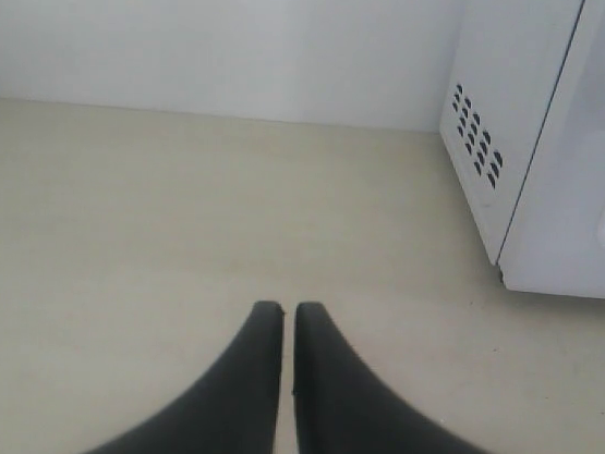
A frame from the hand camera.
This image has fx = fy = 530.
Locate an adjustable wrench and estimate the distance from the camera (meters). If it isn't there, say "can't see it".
can't see it
